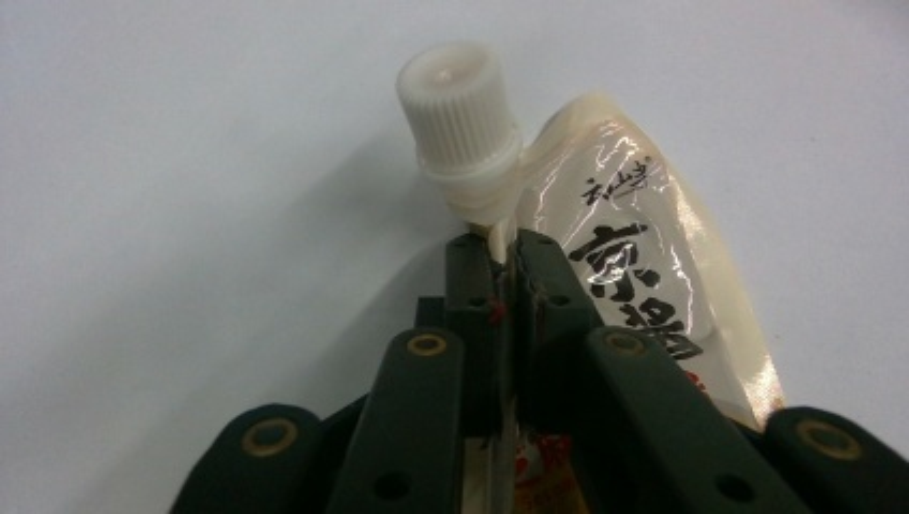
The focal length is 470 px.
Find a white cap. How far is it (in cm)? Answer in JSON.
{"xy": [481, 157], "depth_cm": 8.0}
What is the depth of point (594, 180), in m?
0.10
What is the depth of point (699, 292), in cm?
10.2
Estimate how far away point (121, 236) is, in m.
0.11
